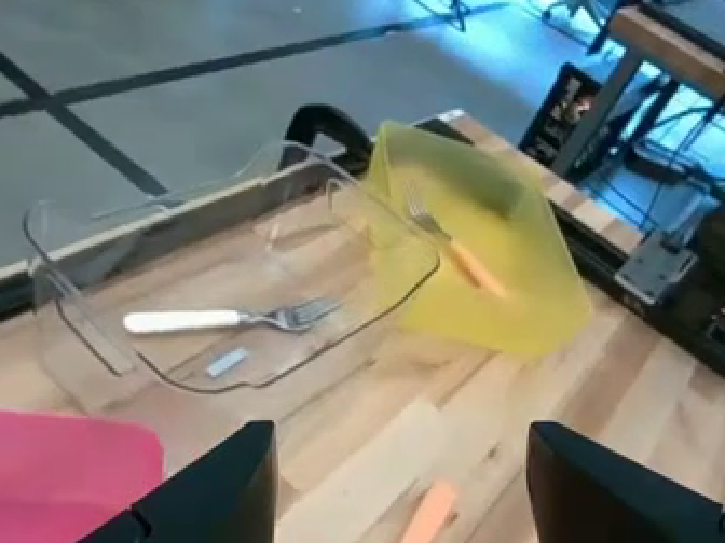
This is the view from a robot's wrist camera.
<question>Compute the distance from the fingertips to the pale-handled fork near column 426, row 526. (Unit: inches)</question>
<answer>14.9 inches</answer>
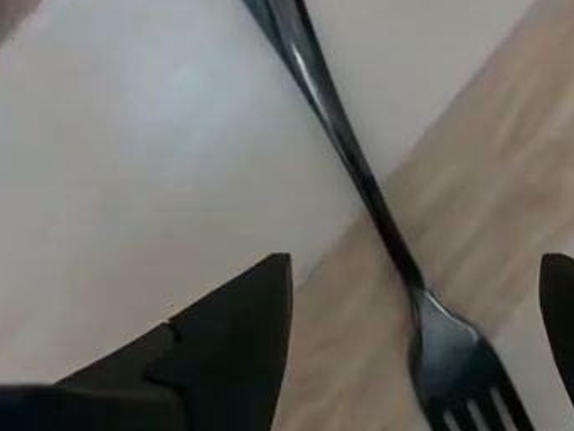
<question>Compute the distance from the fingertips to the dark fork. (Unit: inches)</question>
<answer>1.6 inches</answer>
